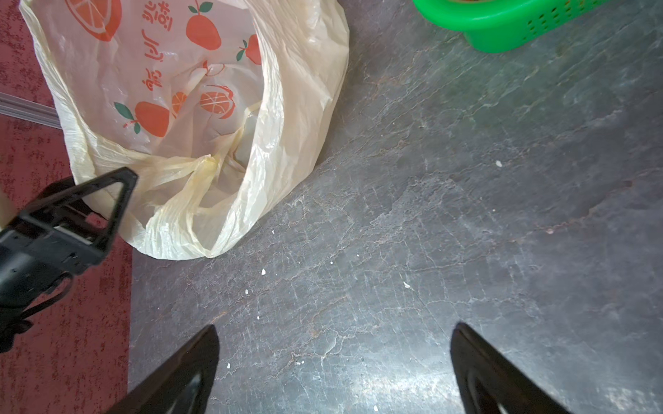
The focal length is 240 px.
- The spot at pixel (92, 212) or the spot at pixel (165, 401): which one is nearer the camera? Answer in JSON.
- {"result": "spot at pixel (165, 401)"}
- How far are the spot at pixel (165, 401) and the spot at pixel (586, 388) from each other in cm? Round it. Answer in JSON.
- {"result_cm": 26}
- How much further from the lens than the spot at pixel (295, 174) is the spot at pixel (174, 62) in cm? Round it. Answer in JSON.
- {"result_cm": 6}
